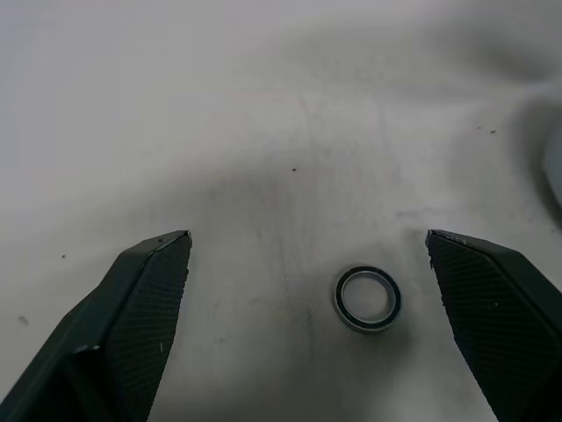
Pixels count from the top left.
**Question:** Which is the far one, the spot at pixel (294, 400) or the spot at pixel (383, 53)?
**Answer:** the spot at pixel (383, 53)

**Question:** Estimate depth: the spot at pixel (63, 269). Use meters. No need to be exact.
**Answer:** 0.11 m

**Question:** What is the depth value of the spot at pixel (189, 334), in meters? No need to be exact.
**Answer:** 0.10 m

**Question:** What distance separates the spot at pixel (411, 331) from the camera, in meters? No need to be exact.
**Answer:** 0.10 m

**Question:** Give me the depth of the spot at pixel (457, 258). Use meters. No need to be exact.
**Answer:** 0.09 m

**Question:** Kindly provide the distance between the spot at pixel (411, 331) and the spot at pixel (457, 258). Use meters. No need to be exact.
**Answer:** 0.03 m

